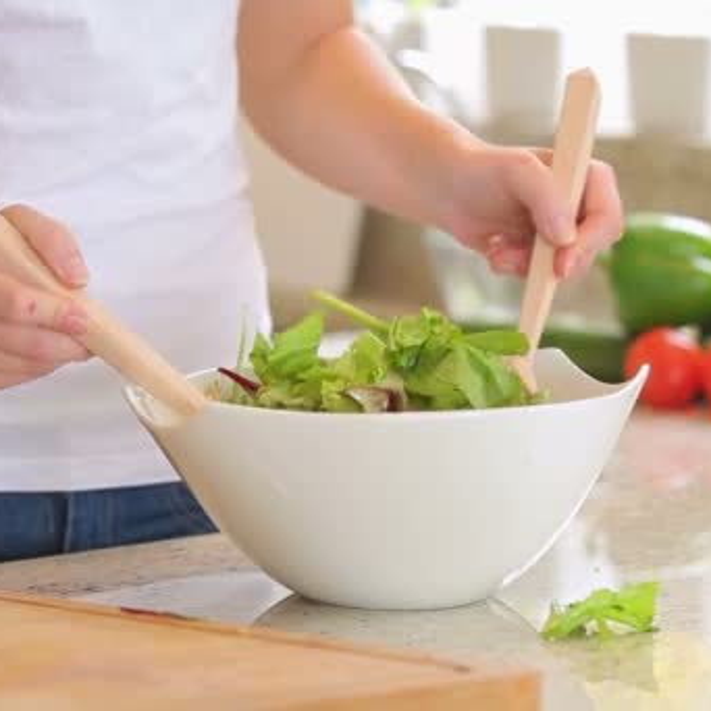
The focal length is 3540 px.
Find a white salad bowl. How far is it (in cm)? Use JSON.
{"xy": [400, 487], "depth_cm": 173.4}
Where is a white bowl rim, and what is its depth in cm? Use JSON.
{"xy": [410, 414], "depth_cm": 171.4}
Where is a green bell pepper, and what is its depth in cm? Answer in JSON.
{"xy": [670, 273], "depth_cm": 271.7}
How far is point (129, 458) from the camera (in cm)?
202.0
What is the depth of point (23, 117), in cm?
196.2
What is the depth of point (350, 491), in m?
1.74
